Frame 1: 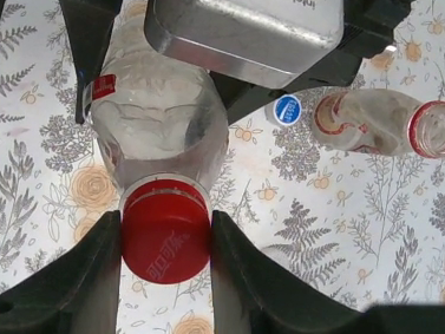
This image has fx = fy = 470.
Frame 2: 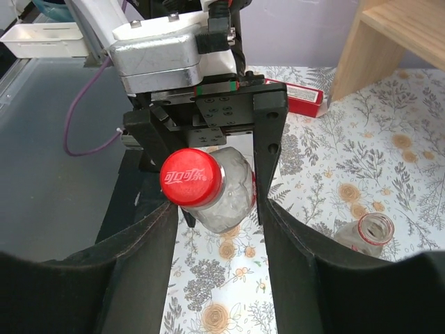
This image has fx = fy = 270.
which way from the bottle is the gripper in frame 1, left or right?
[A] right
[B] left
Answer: B
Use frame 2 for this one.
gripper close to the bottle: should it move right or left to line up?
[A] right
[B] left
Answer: A
